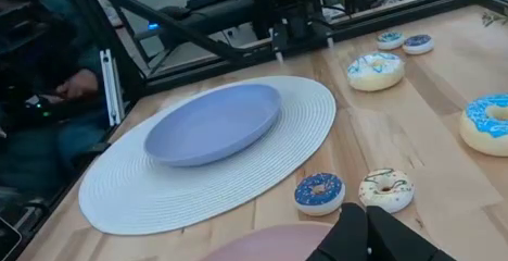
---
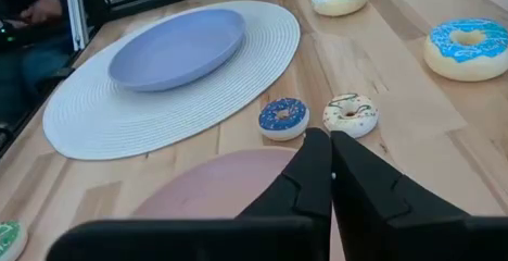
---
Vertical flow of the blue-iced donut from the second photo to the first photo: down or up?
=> Down
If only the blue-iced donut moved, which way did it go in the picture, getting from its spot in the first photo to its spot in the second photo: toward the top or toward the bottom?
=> Toward the top
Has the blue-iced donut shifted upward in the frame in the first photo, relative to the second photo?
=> No
